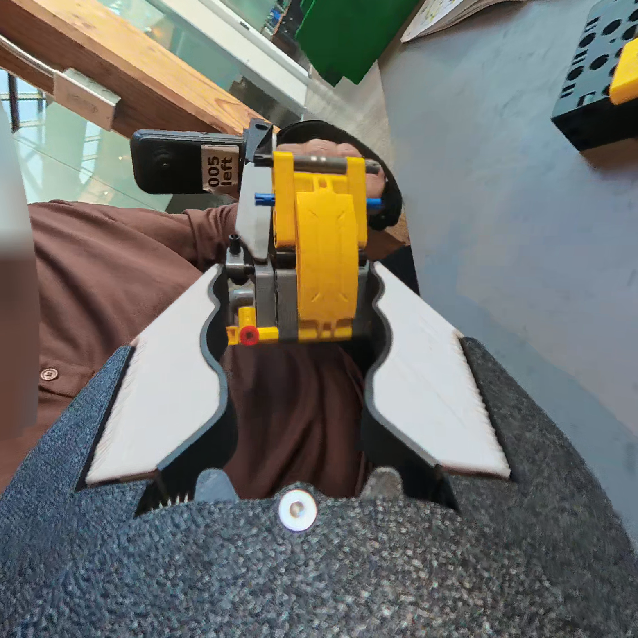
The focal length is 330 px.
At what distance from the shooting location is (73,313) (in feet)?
1.003

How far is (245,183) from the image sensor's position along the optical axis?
16.3cm

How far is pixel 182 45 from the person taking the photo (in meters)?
3.436

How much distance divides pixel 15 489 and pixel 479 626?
74 millimetres

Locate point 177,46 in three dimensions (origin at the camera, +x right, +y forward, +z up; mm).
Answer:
(-1585, 3398, 3053)

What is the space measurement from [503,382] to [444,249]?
130 millimetres

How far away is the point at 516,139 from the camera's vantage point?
18.2 centimetres

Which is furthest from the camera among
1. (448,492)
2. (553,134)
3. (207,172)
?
(207,172)

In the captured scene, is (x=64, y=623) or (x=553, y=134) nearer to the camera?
(x=64, y=623)

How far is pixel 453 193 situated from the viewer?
0.208 m

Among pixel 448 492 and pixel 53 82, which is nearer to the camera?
pixel 448 492

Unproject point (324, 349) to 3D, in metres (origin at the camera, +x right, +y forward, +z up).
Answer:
(0.004, 0.377, -0.033)

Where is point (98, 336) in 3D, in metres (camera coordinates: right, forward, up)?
(-0.211, 0.304, -0.016)

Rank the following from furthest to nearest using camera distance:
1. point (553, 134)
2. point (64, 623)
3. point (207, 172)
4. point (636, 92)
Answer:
point (207, 172)
point (553, 134)
point (636, 92)
point (64, 623)

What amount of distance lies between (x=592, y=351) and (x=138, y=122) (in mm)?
947

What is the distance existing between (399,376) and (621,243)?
0.356ft

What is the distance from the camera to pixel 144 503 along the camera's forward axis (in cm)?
5.7

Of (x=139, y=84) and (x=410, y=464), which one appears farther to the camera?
(x=139, y=84)

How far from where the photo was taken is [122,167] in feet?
10.972

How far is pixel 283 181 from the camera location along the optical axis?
0.134 metres

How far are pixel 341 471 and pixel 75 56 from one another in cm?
92.5

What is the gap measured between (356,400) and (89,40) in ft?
2.853

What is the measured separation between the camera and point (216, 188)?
26.3cm
